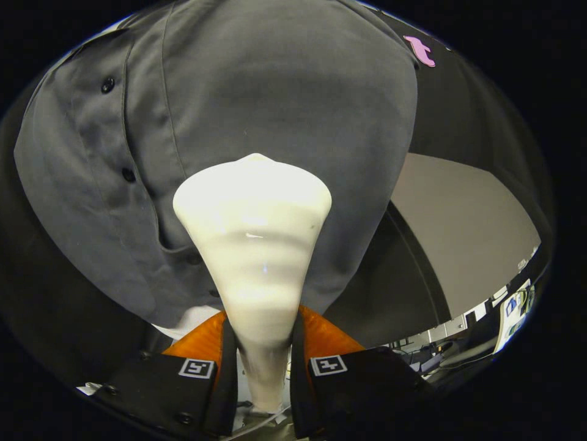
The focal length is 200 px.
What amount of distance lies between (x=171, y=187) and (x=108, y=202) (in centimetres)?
7.9

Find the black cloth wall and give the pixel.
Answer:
(454, 116)

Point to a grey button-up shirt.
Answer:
[258, 104]

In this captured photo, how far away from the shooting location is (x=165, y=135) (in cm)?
11.4

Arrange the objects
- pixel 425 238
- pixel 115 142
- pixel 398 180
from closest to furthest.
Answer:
pixel 115 142 < pixel 425 238 < pixel 398 180

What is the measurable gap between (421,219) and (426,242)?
0.05 metres

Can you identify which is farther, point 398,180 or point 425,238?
point 398,180

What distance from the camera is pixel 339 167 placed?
0.15 metres

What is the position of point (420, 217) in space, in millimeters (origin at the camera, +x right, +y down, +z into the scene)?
(187, -8, 250)

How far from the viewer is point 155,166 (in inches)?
4.85

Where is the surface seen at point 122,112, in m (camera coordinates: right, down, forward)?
(-0.128, -0.103, 0.090)

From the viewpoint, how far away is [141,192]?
0.13 m

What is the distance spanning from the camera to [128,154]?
4.37 inches

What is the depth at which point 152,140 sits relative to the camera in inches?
4.47

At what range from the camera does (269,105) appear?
0.12 meters

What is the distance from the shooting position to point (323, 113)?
0.407 feet

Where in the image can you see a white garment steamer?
(253, 244)

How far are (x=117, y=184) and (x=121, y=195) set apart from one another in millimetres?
14

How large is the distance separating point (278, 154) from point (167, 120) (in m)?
0.09

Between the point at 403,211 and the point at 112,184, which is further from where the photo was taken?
the point at 403,211
